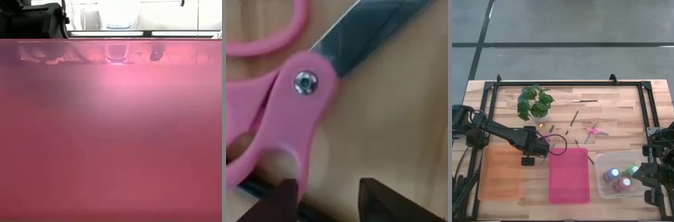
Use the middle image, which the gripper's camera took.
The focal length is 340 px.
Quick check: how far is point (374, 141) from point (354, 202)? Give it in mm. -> Estimated: 24 mm.
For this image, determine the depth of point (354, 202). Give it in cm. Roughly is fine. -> Point (354, 202) sits about 12 cm away.
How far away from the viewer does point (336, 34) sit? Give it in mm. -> About 101 mm from the camera.
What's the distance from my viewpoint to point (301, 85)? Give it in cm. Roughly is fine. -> About 10 cm from the camera.
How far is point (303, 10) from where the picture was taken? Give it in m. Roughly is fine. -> The depth is 0.10 m.
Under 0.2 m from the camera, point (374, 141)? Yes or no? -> yes
